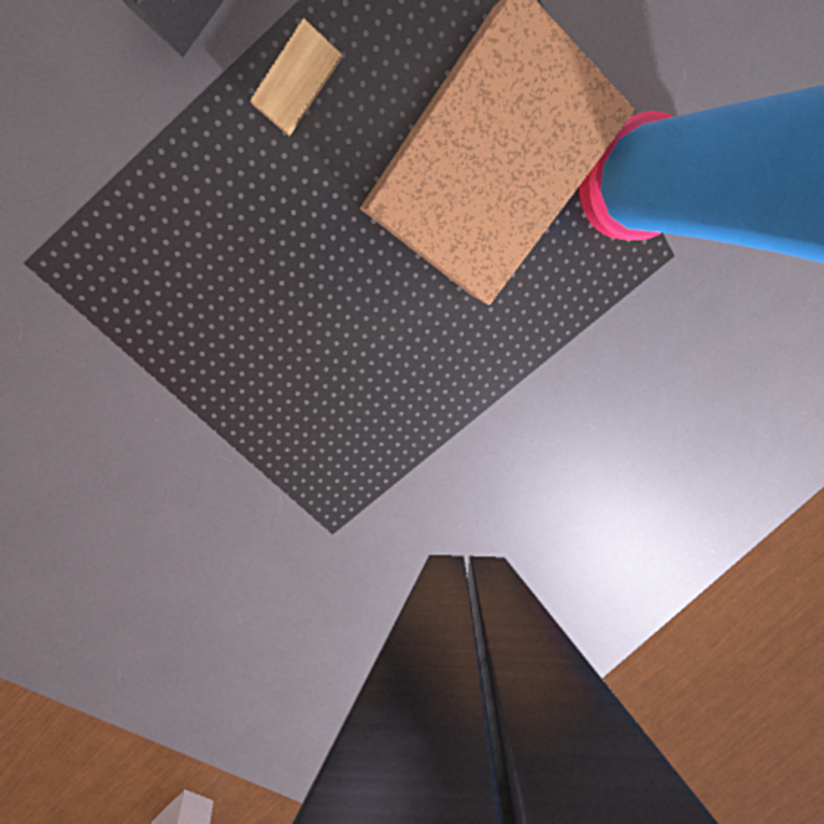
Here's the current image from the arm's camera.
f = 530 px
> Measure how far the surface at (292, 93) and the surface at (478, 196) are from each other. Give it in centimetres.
13.7 cm
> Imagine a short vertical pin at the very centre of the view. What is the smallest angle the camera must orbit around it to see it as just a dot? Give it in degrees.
24°
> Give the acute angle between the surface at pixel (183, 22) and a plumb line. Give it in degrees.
0°
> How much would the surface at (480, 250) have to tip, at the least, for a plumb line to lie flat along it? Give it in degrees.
90°
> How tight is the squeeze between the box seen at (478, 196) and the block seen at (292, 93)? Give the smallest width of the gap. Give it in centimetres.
6.3 cm
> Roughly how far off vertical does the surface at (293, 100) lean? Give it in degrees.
90°
